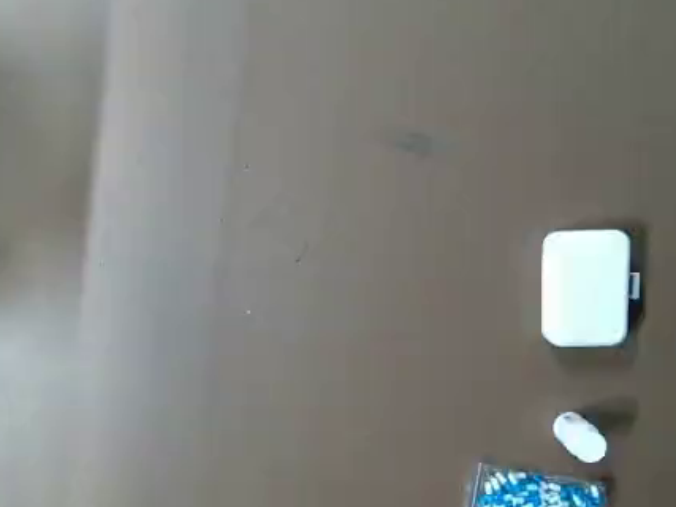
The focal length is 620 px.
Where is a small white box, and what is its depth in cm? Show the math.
Location: (584, 263)
Endpoints: (588, 230), (588, 346)
Apparent span = 346 - 230 = 116 px
True span ≈ 10.7 cm
Depth = focal length · true span / apparent span = 620 · 10.7 / 116 = 57.2 cm
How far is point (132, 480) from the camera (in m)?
0.637
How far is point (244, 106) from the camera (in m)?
0.582
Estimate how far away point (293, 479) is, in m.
0.632
